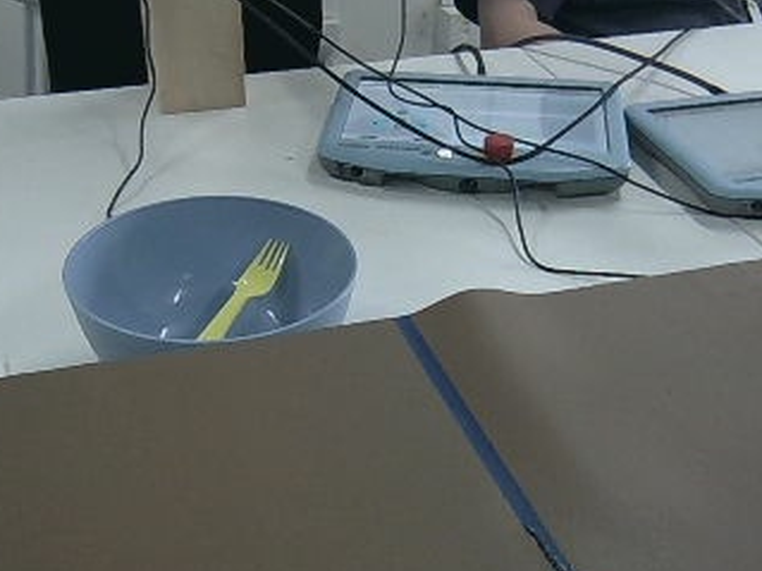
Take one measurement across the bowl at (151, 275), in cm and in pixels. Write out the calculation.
True size ≈ 19.4 cm
Edge pixels: (67, 292), (352, 247)
Apparent size = √((352 - 67)² + (292 - 247)²) = 289 px
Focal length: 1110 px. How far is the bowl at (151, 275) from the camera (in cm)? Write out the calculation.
Depth = focal length × true size / apparent size = 1110 × 19.4 / 289 = 74.5 cm
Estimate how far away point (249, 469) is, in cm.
56.7
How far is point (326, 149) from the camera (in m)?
1.057
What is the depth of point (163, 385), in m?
0.621
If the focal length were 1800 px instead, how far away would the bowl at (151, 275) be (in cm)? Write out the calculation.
Depth = focal length × true size / apparent size = 1800 × 19.4 / 289 = 120.8 cm
